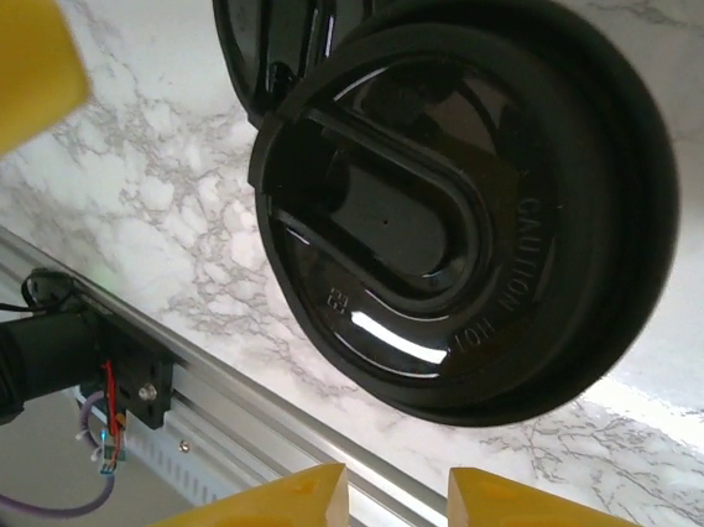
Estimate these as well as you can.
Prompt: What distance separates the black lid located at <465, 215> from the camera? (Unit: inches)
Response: 3.2

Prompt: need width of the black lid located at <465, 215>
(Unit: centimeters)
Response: 7.9

